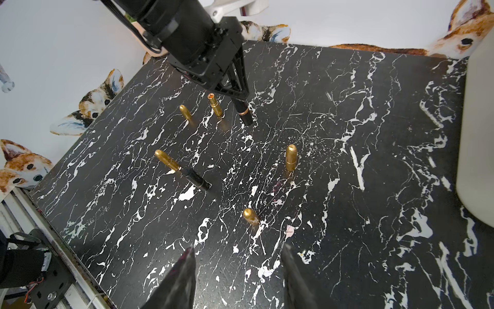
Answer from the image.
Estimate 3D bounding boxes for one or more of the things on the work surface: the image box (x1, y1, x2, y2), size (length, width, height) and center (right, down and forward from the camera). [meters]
1. gold lipstick cap: [243, 208, 260, 226]; [0.016, 0.013, 0.071]; [0.010, 0.099, 0.284] m
2. gold lipstick cap: [286, 144, 297, 171]; [0.017, 0.014, 0.070]; [0.080, 0.011, 0.317] m
3. gold lipstick cap: [155, 150, 180, 171]; [0.016, 0.015, 0.069]; [-0.171, 0.015, 0.374] m

